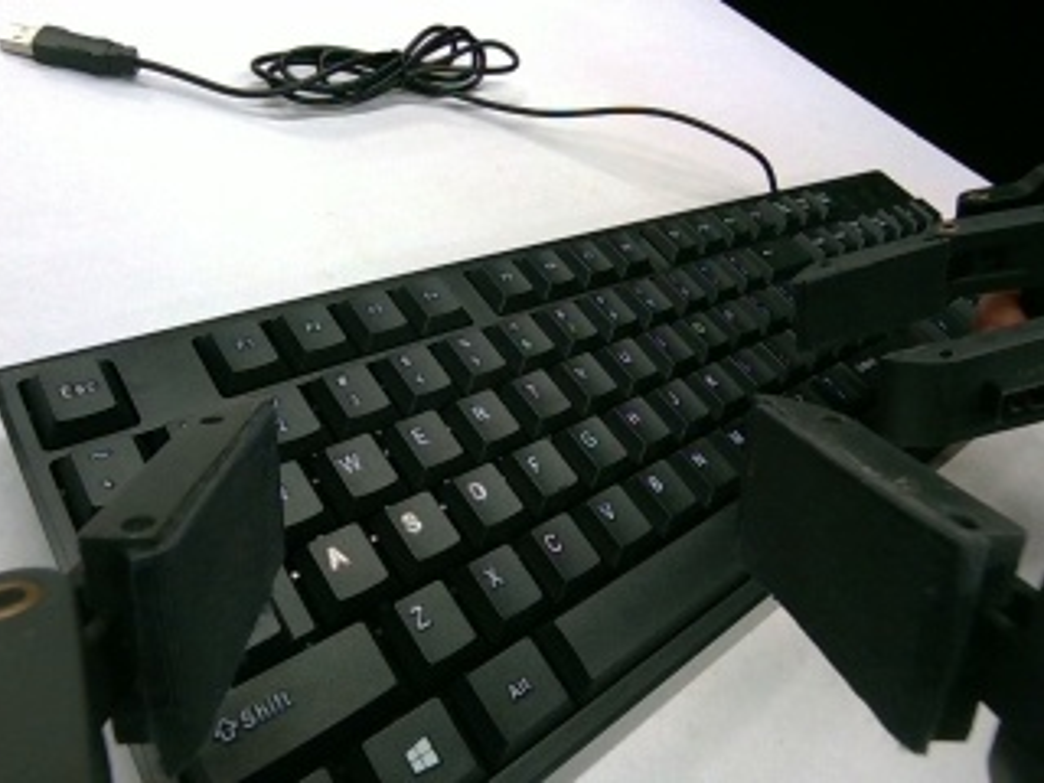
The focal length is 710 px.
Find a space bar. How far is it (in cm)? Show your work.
Location: (611, 628)
Edges: (632, 573), (670, 630)
Size in pixels = sqrt((670 - 632)**2 + (630 - 573)**2) = 69 px
Physical size ~ 1.5 cm
Depth = focal length * physical size / size in pixels = 710 * 1.5 / 69 = 15.4 cm
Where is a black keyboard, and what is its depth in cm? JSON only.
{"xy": [510, 389], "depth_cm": 19.1}
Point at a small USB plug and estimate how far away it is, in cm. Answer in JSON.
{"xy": [66, 50], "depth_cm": 25.8}
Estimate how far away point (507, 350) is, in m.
0.202
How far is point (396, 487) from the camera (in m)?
0.162
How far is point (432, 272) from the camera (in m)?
0.216
